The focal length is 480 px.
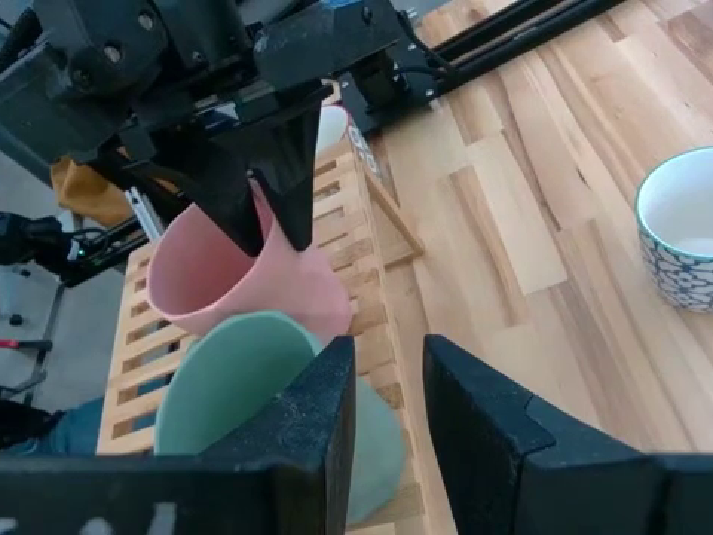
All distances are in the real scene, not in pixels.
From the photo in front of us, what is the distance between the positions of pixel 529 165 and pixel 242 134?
0.38 m

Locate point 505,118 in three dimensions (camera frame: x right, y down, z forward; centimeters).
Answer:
(17.0, -17.1, 55.1)

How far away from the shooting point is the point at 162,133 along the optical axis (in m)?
0.22

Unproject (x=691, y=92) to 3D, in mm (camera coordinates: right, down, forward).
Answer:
(317, -166, 457)

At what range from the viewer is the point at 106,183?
4.020 ft

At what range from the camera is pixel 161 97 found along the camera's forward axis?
201 mm

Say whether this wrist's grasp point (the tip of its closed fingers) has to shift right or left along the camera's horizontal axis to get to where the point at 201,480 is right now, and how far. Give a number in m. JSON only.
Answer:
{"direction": "left", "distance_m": 0.020}

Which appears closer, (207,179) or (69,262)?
(207,179)

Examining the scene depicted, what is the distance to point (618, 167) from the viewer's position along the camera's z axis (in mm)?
457

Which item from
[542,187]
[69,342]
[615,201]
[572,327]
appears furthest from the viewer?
[69,342]

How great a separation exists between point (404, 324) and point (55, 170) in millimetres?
1145

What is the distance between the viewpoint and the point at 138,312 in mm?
433

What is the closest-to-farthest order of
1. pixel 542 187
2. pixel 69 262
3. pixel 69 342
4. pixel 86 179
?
pixel 542 187 < pixel 69 262 < pixel 86 179 < pixel 69 342

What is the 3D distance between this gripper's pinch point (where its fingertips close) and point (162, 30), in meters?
0.14

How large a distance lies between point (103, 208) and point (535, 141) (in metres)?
1.09

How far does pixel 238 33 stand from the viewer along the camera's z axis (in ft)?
0.63

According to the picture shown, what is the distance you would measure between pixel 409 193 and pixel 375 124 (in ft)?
0.40

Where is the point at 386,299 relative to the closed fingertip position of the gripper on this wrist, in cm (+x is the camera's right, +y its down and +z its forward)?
(1.1, 0.1, 19.8)

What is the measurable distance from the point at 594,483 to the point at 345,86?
2.298ft

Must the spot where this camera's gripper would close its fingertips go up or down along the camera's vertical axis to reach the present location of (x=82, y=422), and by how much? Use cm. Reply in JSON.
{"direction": "down", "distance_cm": 23.0}

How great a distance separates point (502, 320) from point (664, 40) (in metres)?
0.34

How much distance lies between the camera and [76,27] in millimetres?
145

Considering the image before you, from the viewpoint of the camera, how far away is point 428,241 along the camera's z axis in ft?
1.70

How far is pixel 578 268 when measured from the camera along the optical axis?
0.43m

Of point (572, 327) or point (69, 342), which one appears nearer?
point (572, 327)

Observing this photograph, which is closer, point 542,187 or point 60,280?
point 542,187

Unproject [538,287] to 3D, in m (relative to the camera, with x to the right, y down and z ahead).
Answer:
(0.165, 0.018, 0.438)
